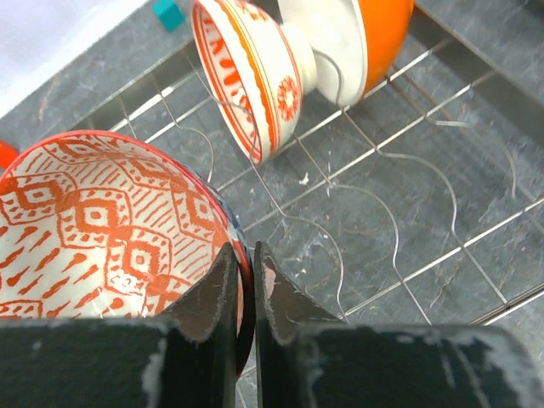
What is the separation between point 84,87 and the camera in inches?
17.69

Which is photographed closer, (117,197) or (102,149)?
(102,149)

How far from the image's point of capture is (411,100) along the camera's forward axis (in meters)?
0.30

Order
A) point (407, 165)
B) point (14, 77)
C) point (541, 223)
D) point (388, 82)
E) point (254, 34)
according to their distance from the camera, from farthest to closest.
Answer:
1. point (14, 77)
2. point (388, 82)
3. point (407, 165)
4. point (541, 223)
5. point (254, 34)

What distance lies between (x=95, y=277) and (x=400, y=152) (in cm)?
23.2

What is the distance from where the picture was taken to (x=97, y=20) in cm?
47.6

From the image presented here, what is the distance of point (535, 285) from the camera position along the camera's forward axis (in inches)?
9.18

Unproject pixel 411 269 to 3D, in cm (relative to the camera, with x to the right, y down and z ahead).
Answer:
(9.6, 4.5, 25.8)

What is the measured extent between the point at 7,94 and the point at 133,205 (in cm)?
46.0

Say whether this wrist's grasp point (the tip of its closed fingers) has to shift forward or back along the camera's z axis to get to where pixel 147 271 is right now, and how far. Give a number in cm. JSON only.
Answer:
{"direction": "forward", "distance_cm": 3.4}

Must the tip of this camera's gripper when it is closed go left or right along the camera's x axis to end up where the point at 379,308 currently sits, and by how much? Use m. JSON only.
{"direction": "right", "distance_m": 0.084}

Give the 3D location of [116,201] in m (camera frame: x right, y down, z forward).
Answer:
(-0.075, -0.001, 0.171)

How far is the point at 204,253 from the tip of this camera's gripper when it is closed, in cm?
3.7

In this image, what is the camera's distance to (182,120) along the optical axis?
375 millimetres

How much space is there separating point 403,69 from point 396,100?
31mm

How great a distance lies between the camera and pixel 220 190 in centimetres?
33.0

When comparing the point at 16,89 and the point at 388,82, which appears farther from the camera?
the point at 16,89

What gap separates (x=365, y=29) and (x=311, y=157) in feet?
0.42

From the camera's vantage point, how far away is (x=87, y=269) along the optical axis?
17.6 centimetres

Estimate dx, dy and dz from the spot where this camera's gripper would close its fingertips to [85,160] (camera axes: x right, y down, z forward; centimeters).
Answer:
(-6.9, -3.8, 0.2)

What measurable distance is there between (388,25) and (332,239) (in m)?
0.15

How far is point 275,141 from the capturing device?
9.20 inches

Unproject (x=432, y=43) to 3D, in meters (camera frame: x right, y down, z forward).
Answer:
(0.105, -0.106, 0.247)

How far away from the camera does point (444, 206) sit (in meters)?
0.27

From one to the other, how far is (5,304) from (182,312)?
0.384ft

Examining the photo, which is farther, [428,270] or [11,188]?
[428,270]

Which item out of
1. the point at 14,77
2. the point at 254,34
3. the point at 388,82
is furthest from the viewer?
the point at 14,77
